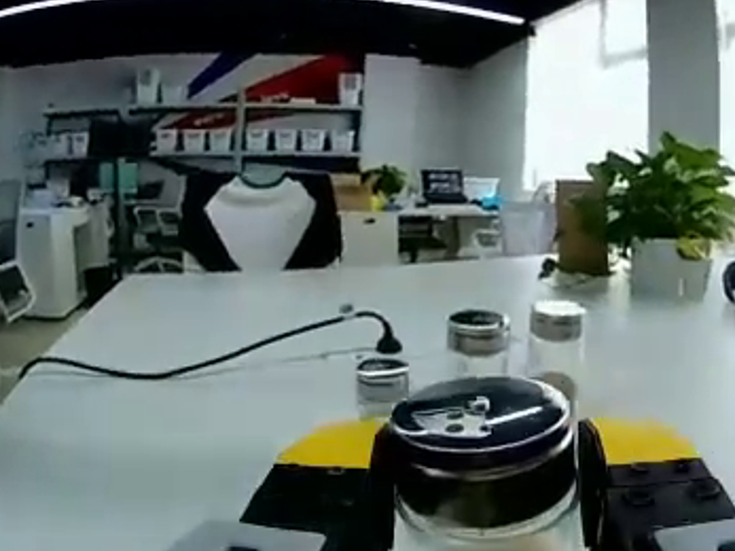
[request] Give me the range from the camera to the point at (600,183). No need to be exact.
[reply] 94cm
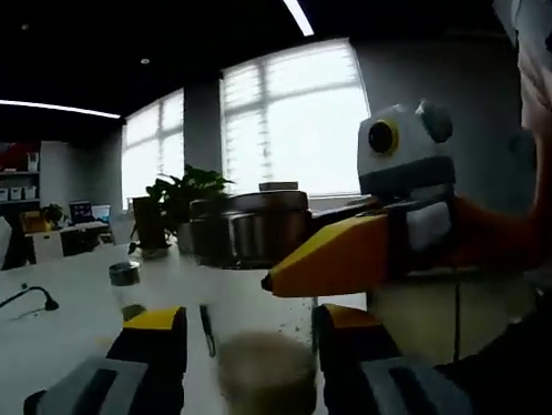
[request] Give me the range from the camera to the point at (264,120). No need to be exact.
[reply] 250cm
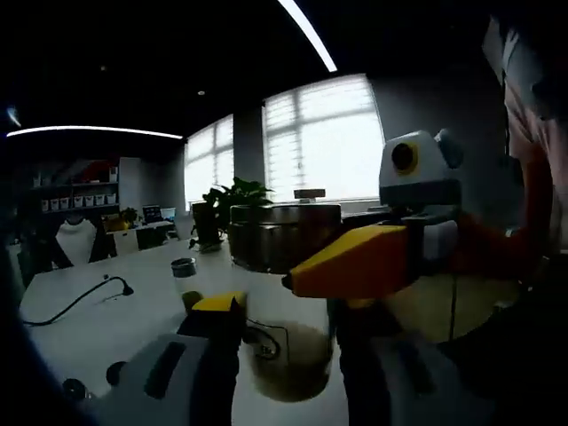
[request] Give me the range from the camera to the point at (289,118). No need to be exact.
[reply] 250cm
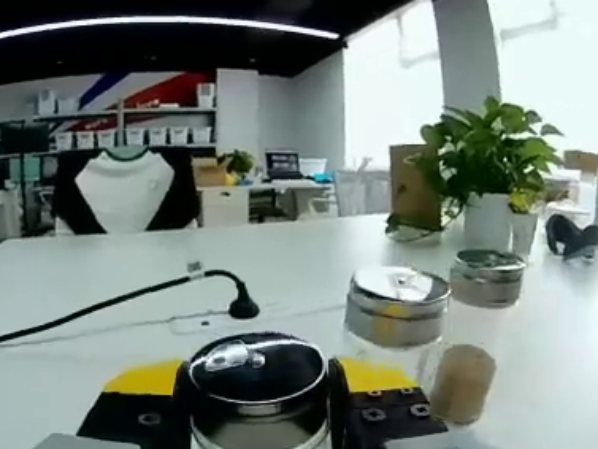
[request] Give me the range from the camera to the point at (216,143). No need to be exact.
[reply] 466cm
